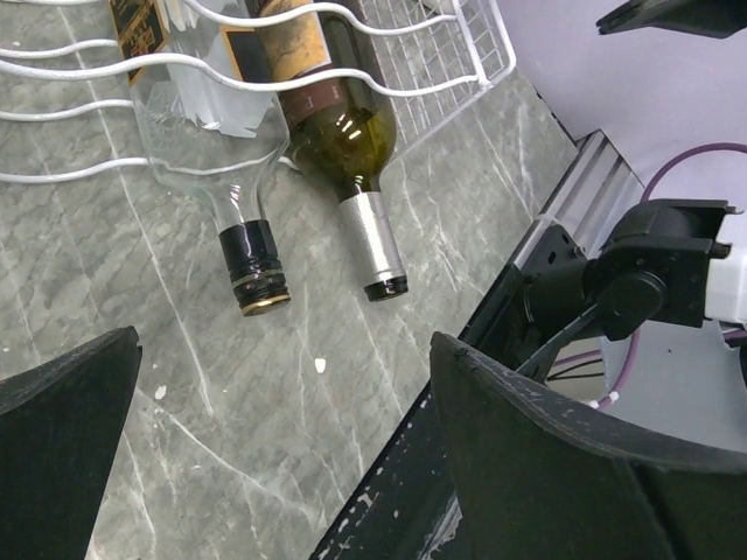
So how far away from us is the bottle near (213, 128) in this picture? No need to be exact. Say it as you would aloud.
twenty-six centimetres
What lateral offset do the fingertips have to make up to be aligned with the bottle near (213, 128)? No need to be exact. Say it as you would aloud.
left: four centimetres
